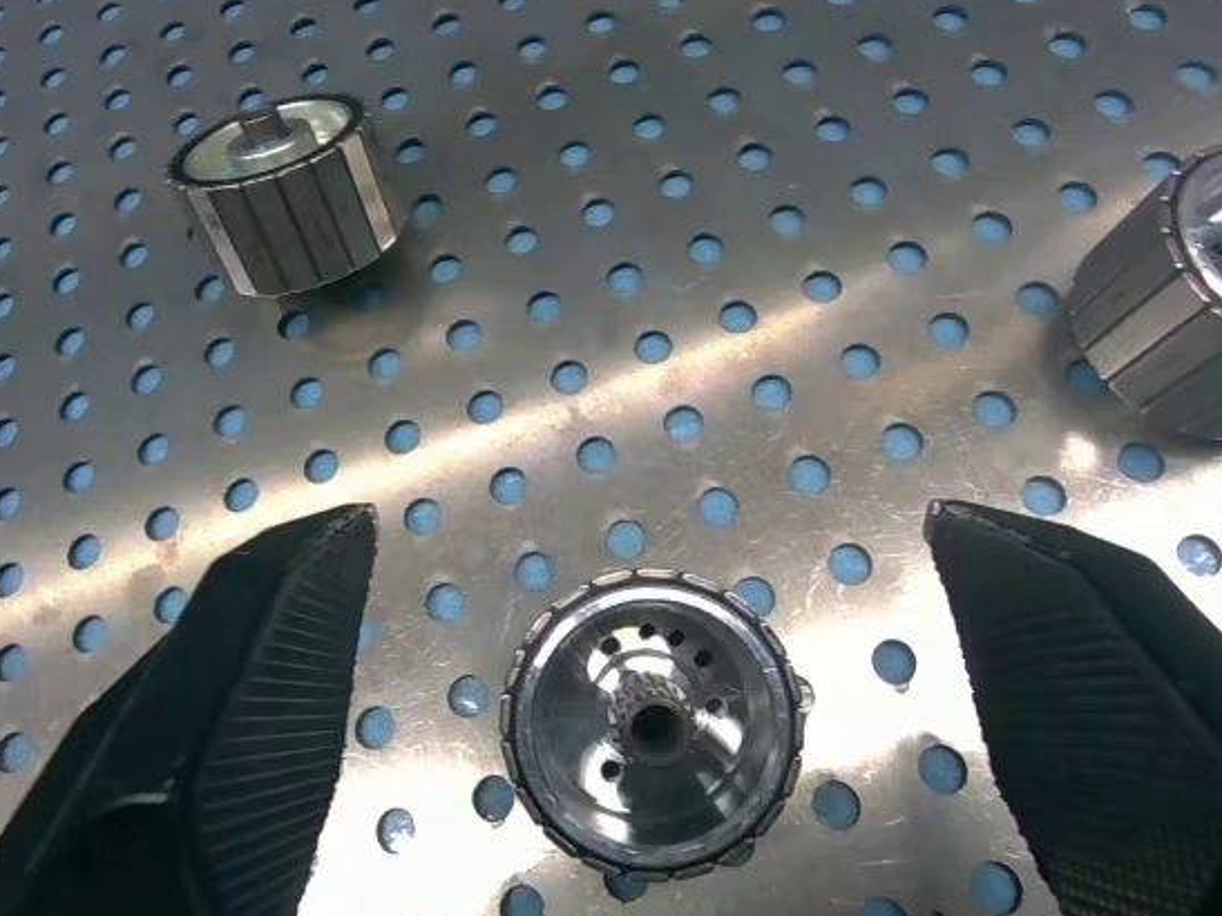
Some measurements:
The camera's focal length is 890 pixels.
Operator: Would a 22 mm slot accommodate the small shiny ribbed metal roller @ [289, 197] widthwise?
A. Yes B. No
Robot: B
